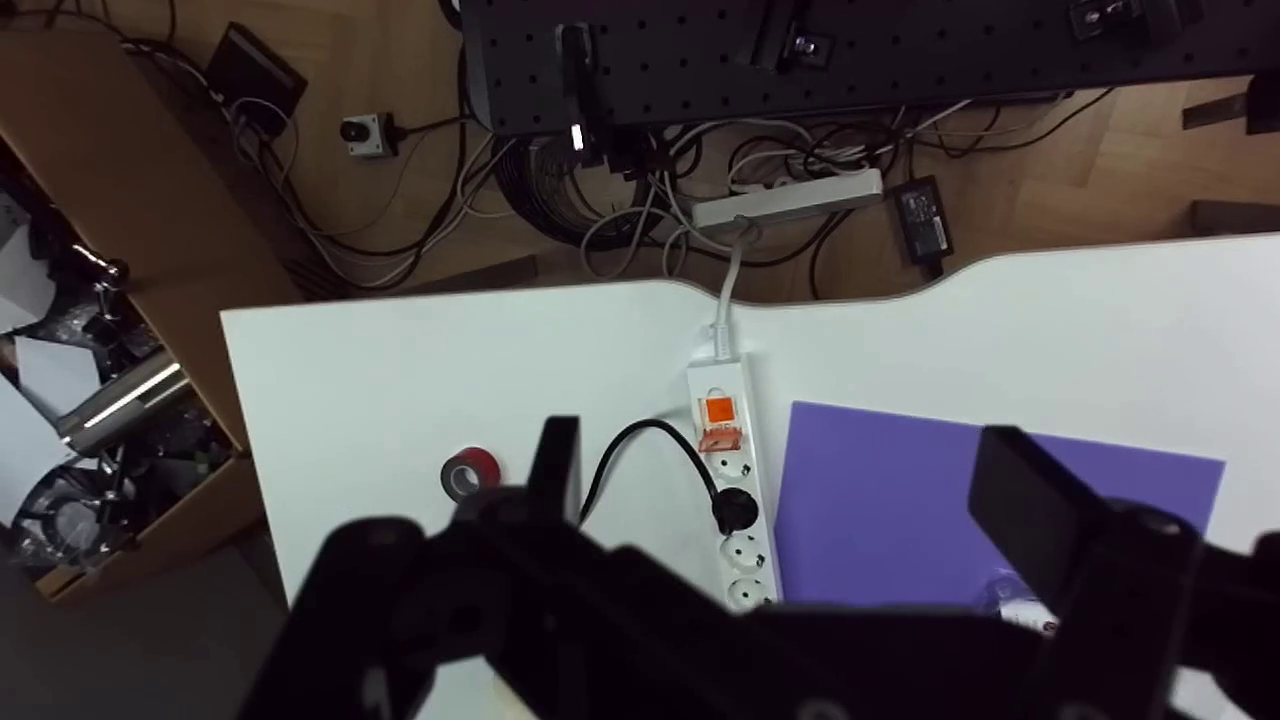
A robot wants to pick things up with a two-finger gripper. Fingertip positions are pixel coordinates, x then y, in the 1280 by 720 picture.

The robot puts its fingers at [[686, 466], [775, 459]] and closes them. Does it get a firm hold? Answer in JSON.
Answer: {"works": true}

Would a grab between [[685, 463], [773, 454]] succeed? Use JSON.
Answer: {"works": true}

